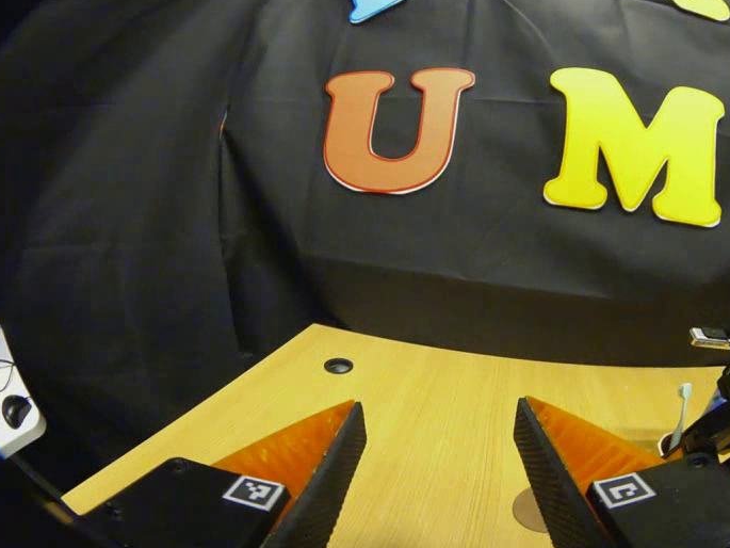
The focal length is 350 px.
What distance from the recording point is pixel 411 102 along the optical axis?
21.40 inches

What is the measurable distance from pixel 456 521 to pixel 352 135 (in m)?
0.684

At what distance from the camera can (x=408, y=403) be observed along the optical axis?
18.46 inches

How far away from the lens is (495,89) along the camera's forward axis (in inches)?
19.03

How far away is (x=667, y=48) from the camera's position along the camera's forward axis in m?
0.297

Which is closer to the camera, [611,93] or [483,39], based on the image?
[611,93]

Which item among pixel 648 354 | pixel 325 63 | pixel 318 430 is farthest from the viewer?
pixel 325 63

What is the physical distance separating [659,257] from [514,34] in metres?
0.543

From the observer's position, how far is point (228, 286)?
2.417 ft

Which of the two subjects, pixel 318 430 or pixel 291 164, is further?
pixel 291 164

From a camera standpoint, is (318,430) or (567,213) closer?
(318,430)

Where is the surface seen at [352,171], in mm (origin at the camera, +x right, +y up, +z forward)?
(-30, 214, 607)

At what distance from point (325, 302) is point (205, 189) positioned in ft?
1.206

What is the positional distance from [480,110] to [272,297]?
0.592 metres

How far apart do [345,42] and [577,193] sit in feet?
1.910

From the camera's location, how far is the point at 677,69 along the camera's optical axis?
305 mm

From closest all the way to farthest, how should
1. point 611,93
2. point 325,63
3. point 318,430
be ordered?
point 318,430
point 611,93
point 325,63

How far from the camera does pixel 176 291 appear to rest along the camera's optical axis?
2.100 feet

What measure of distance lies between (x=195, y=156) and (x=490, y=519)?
2.637ft

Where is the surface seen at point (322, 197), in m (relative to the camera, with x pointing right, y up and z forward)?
(-0.086, 0.163, 0.638)

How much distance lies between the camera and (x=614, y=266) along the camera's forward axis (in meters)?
0.459

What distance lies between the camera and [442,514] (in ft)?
0.885

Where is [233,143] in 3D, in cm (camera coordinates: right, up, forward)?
(-29.1, 30.0, 63.5)
